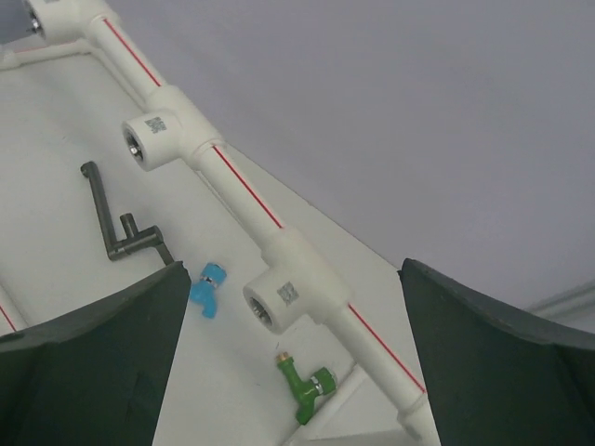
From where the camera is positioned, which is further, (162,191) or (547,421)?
(162,191)

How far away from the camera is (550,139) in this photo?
0.457m

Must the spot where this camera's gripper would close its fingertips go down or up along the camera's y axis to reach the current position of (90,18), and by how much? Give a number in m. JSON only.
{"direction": "up", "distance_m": 0.183}

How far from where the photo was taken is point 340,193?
0.713 m

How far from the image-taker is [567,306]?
57.8cm

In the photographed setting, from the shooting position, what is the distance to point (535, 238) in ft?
1.816

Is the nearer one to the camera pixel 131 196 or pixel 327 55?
pixel 327 55

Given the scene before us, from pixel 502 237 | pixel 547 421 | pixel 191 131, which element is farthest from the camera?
pixel 502 237

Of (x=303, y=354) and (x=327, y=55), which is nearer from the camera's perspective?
(x=327, y=55)

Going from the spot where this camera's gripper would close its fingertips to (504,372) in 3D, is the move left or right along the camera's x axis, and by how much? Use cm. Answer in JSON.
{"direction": "right", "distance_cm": 4.6}

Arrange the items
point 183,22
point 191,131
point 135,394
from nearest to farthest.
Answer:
point 135,394
point 191,131
point 183,22

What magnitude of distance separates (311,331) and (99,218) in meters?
0.405

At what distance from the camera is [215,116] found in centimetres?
76.1

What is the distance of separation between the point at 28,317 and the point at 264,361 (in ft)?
1.138

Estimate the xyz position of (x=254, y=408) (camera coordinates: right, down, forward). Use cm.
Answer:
(-6.6, 27.1, 54.1)

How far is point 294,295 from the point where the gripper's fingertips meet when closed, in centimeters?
7.6

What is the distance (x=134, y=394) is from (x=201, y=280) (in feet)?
1.677

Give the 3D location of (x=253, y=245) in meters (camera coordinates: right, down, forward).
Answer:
(-0.085, 0.033, 0.685)

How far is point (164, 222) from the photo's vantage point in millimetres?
650

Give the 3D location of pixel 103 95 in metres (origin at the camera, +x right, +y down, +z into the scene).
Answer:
(-0.408, -0.278, 0.753)

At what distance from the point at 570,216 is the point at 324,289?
46.1 cm

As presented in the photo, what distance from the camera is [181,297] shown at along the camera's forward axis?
0.141 m

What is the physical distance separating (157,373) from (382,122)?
527 mm

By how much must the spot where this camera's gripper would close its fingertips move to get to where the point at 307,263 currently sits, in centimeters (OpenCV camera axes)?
(0.7, 0.5, 8.1)

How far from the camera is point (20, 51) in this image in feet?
2.411

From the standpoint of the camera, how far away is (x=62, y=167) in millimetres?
640

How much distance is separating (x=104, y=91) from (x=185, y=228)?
0.369 metres
